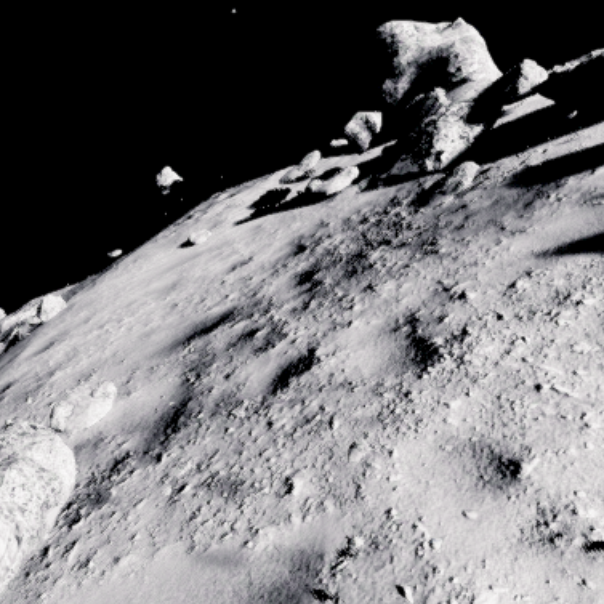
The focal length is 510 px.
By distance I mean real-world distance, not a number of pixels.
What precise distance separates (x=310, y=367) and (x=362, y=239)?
3194 millimetres

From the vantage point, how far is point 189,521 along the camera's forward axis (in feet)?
9.64

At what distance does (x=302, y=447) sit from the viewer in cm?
325

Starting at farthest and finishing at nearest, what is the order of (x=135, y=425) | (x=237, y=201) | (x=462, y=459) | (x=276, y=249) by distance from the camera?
1. (x=237, y=201)
2. (x=276, y=249)
3. (x=135, y=425)
4. (x=462, y=459)

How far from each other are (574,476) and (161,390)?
3.58 meters

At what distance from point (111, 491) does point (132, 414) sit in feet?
3.52

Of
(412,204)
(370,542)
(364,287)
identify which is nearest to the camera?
(370,542)

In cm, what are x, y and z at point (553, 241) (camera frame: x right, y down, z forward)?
(210, -47, 495)

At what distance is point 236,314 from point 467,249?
99.6 inches

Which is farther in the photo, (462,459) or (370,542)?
(462,459)

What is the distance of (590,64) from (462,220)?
3036 mm

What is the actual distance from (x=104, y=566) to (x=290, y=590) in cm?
133

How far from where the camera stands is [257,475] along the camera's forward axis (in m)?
3.15

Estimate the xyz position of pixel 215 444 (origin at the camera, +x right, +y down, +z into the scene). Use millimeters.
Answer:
(-649, 1071, 3680)

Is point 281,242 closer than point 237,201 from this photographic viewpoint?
Yes

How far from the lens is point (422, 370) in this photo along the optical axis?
3.64m

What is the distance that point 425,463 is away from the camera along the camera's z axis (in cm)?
274

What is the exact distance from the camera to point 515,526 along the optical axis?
2210 millimetres

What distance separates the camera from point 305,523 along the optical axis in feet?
8.55

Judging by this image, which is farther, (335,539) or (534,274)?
(534,274)

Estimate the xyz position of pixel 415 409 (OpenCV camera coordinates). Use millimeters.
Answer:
(681, 675, 3234)

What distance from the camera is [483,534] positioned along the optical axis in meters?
2.21

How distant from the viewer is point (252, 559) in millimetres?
2480
